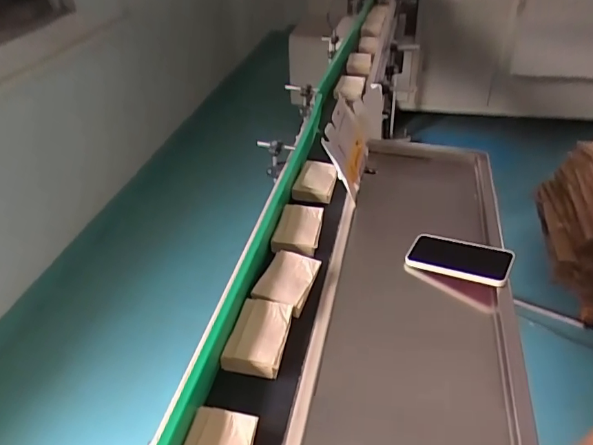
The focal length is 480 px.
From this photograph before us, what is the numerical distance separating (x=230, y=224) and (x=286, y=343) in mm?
1027

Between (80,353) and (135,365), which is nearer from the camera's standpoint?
(80,353)

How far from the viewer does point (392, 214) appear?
4.170ft

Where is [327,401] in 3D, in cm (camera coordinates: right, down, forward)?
(5.8, 33.7, 89.1)

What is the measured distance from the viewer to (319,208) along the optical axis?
871mm

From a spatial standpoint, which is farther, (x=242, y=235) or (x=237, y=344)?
(x=242, y=235)

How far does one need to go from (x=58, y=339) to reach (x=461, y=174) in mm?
1337

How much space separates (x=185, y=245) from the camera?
163.2 cm

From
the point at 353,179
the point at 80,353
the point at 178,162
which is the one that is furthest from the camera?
the point at 80,353

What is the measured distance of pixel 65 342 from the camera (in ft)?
5.17

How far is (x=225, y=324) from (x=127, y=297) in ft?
3.79

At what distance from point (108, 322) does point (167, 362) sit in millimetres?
291

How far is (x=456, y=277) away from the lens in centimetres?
74.4

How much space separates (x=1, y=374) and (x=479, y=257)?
143.7 centimetres

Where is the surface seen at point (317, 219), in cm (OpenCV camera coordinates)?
(3.8, -0.6, 85.2)

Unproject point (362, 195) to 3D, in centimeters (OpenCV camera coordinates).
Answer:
(16.6, -6.8, 119.5)

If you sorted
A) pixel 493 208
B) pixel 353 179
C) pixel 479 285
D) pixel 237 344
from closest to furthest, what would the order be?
pixel 237 344 < pixel 479 285 < pixel 353 179 < pixel 493 208

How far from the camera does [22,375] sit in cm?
148.5

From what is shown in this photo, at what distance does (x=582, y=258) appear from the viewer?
1.60 metres

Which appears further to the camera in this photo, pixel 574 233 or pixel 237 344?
pixel 574 233

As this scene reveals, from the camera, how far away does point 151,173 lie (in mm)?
1427

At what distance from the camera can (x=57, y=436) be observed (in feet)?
5.06

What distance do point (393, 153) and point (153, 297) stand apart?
1.03m
